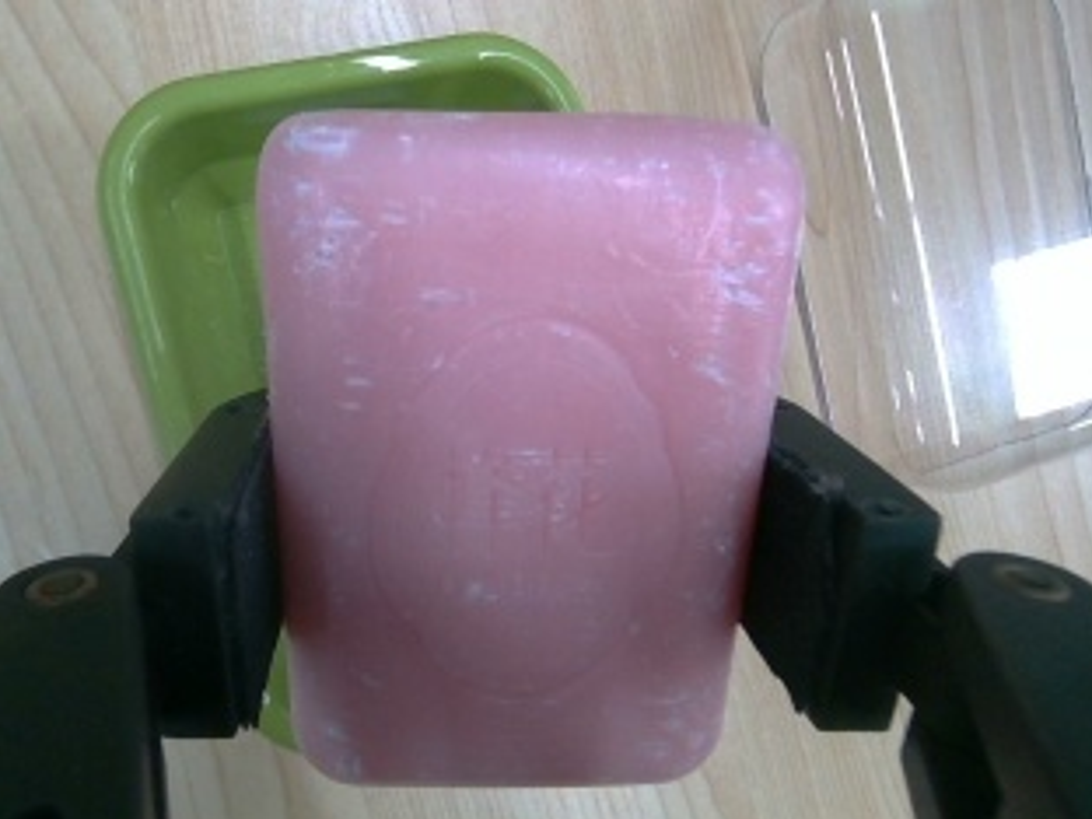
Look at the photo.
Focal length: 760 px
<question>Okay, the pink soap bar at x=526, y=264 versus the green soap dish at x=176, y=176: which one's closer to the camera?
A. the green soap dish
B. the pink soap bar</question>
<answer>B</answer>
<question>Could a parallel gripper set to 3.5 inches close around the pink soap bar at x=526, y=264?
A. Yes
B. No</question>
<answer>A</answer>
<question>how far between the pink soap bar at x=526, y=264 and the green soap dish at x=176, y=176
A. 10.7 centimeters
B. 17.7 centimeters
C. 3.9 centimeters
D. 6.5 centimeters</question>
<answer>A</answer>
